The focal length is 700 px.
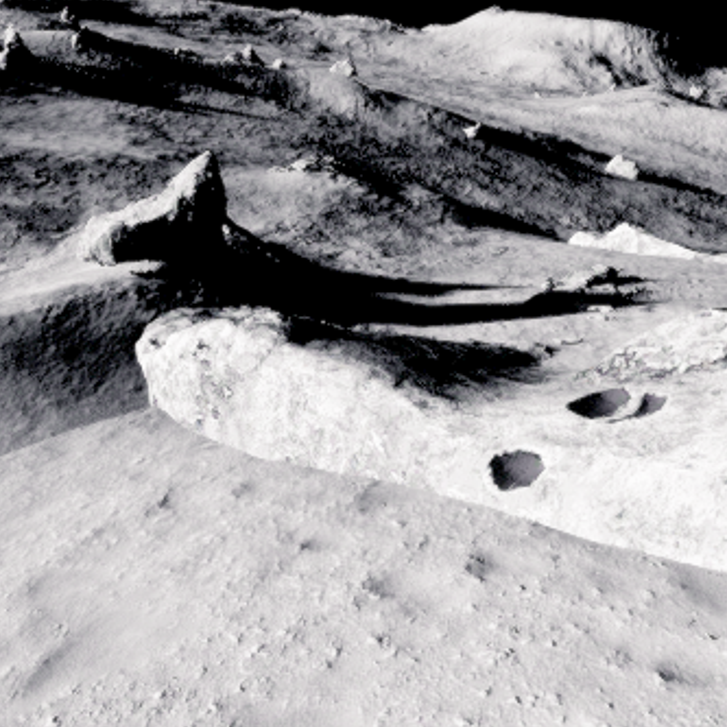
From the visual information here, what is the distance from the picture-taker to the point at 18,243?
90.8 feet

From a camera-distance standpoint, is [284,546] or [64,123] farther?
[64,123]

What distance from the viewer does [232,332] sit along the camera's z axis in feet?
40.3

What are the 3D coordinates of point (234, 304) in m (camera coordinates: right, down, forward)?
(-3.29, -1.36, 19.06)

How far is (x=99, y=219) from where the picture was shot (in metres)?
21.1

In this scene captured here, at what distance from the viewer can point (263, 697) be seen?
537cm

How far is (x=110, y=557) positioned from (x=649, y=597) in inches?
246

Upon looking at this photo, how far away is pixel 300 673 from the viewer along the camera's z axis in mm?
5603

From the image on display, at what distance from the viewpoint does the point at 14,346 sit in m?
15.7

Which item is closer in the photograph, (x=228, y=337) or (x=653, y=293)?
(x=228, y=337)

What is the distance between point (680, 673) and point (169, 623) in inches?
187

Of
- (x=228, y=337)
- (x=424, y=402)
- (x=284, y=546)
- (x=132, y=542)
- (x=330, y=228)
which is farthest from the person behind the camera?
(x=330, y=228)

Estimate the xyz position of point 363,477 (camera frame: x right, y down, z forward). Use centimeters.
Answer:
(2, 167, 990)

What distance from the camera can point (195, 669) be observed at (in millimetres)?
5915

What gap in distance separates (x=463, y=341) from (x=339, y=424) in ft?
21.5

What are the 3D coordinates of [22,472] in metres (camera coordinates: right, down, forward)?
(-5.63, 1.90, 11.87)

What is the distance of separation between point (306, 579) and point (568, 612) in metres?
2.78

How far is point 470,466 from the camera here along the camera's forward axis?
344 inches

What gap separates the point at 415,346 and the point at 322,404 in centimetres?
359

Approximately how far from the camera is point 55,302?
17.6 meters

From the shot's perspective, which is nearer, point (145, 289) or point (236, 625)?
point (236, 625)

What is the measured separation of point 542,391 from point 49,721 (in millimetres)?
7960

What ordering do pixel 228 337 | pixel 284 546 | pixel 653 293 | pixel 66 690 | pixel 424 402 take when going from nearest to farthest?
pixel 66 690 < pixel 284 546 < pixel 424 402 < pixel 228 337 < pixel 653 293
